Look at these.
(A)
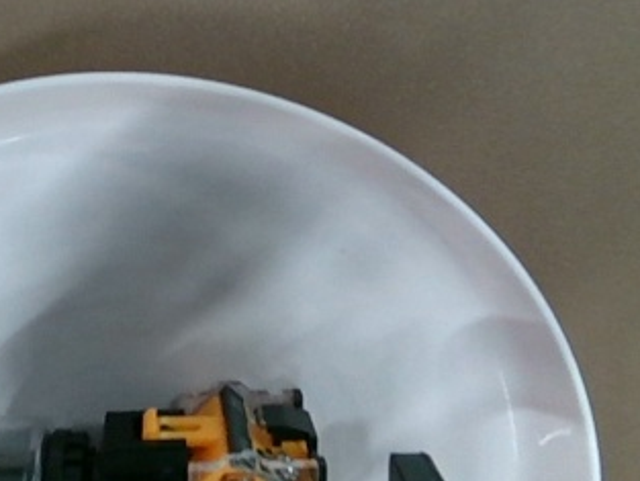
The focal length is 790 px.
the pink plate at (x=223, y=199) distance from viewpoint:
16.0cm
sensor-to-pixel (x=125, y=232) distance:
15.9cm
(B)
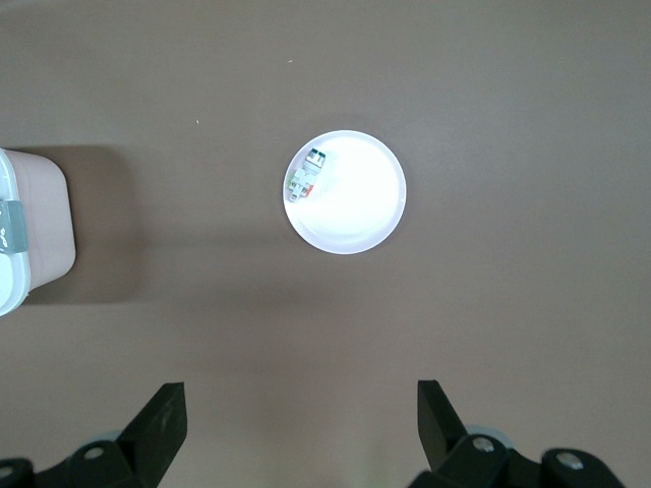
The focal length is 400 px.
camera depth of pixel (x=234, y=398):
67.3cm
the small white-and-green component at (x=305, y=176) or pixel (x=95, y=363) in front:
the small white-and-green component at (x=305, y=176)
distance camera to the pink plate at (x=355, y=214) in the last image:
61.4cm
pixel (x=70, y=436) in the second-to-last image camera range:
15.5cm
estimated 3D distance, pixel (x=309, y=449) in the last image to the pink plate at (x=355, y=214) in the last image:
41.8cm
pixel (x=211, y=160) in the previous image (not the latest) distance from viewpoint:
15.6cm
